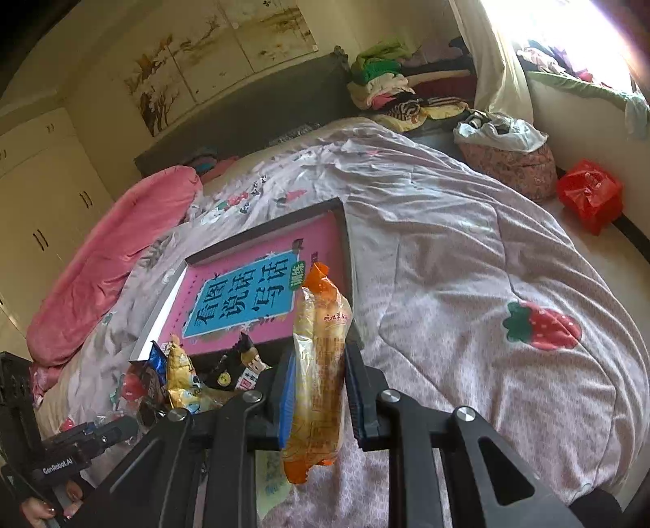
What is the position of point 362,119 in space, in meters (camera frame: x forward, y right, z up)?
(1.303, 0.249, 1.034)

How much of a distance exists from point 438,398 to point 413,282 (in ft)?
0.392

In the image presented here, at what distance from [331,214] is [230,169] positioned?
155.6cm

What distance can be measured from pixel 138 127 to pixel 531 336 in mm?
3038

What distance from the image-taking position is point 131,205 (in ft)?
2.535

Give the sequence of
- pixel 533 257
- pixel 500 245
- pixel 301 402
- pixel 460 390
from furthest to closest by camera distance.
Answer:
pixel 500 245
pixel 533 257
pixel 460 390
pixel 301 402

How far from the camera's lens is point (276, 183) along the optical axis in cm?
63.3

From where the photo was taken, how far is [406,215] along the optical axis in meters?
0.291

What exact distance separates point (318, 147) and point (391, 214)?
669 mm

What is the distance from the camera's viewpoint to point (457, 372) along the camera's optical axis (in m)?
0.148

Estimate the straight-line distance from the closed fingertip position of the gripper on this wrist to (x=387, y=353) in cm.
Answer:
7.4

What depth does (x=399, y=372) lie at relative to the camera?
6.49 inches

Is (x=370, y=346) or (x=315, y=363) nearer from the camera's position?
(x=315, y=363)

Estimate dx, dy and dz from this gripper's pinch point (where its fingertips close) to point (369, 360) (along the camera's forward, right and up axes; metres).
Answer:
(0.060, 0.036, -0.024)

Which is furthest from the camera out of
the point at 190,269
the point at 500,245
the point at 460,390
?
the point at 190,269

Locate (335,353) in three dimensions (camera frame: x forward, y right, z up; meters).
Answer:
(0.108, 0.006, -0.031)

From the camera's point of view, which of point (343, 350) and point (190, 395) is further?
point (190, 395)

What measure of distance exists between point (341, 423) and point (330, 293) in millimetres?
63

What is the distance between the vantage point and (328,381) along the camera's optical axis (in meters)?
0.102

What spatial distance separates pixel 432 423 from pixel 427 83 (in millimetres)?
1795

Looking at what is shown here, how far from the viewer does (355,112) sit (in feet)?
5.384

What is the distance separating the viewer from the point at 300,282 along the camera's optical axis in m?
0.278

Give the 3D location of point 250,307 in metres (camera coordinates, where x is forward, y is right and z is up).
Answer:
(0.280, -0.083, -0.027)

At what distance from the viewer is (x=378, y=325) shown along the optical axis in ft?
0.693

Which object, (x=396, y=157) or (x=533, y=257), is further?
(x=396, y=157)

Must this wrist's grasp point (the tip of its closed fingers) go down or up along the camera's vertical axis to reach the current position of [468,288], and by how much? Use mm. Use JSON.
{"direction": "up", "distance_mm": 33}

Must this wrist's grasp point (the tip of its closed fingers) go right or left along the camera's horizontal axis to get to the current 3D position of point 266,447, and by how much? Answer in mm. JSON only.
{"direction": "left", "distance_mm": 17}
